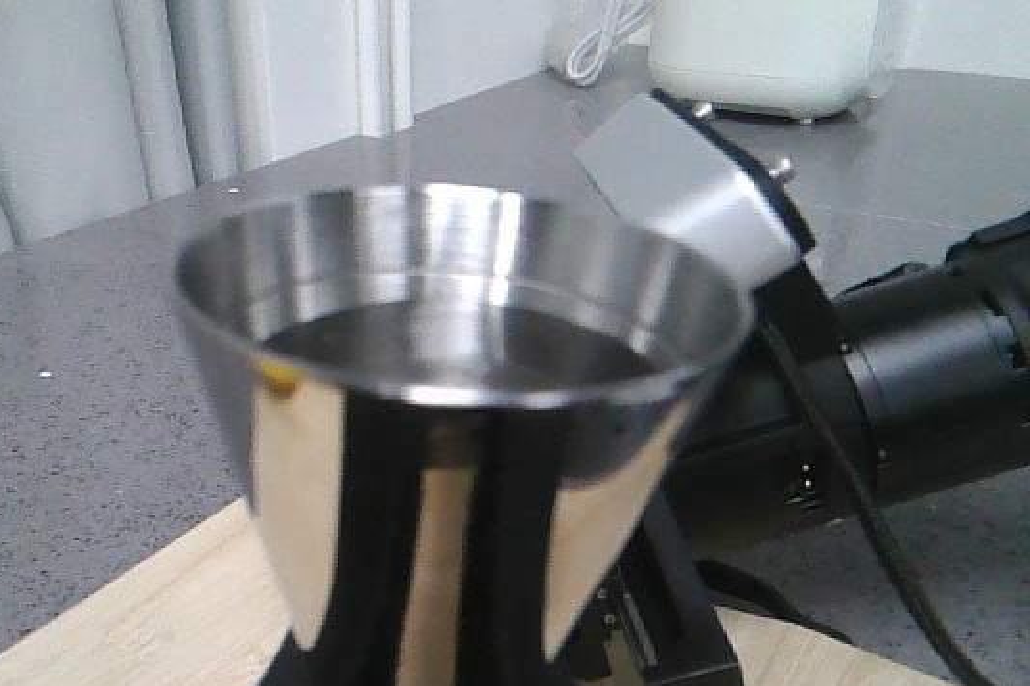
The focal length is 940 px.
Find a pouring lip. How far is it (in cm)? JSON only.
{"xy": [643, 388], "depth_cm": 6.4}
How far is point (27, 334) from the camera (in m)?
0.492
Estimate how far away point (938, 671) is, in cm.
28.4
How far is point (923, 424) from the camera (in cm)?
23.0
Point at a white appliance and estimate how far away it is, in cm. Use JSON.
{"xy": [796, 58], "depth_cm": 82.3}
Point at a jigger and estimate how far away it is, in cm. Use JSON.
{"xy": [461, 374], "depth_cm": 10.3}
